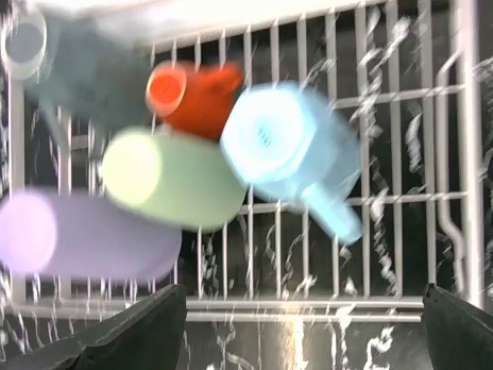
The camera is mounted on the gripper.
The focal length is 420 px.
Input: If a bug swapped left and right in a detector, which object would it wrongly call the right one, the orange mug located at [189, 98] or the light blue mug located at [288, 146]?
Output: The orange mug.
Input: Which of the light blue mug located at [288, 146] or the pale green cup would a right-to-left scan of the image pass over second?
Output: The pale green cup.
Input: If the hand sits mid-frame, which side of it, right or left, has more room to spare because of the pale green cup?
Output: Right.
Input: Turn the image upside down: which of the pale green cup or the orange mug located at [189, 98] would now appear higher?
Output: The pale green cup.
